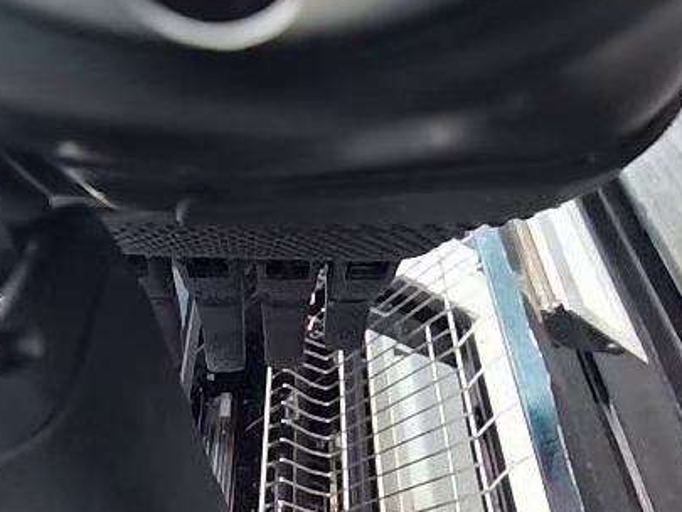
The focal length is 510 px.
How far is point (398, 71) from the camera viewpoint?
5.8 centimetres

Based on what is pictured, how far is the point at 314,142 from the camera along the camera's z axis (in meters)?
0.062

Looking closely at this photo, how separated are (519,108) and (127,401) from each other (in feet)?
0.197

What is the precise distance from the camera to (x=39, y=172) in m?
0.059

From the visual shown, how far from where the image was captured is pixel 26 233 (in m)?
0.055

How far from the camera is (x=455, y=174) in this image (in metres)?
0.071

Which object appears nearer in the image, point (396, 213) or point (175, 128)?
point (175, 128)

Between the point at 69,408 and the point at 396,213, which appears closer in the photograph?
the point at 69,408

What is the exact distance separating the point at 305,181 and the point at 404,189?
0.55 inches

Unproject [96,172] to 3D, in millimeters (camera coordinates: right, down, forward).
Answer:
(-31, -11, 61)

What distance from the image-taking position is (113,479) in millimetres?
58

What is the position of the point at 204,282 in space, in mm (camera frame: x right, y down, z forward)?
(-36, 7, 131)

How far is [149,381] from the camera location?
66 mm

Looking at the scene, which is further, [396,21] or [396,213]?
[396,213]

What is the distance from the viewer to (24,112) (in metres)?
0.053

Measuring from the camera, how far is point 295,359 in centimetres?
16.8

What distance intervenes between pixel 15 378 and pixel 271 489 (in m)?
0.489

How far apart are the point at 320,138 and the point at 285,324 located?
0.099 m

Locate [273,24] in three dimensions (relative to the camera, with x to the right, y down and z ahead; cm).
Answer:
(-0.7, -2.3, 5.3)

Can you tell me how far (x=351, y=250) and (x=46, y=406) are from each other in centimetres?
6.0
